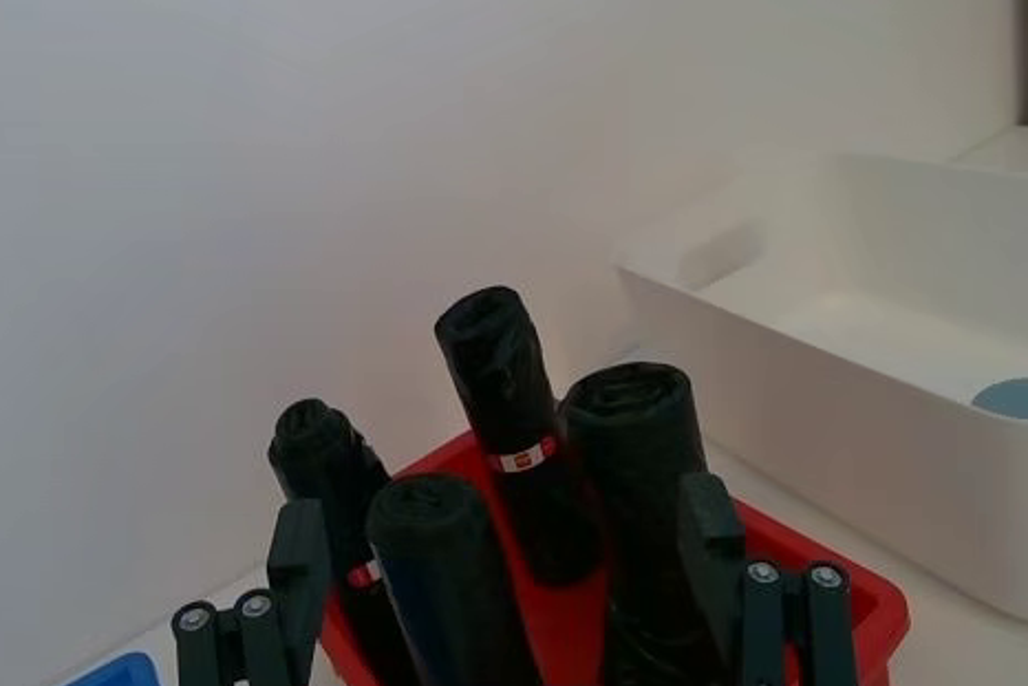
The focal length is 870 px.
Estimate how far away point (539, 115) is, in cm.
58.4
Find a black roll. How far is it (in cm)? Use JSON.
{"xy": [490, 343], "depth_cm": 39.1}
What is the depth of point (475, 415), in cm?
40.8
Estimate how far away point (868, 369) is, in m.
0.362
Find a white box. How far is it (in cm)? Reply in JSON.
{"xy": [843, 296], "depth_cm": 61.8}
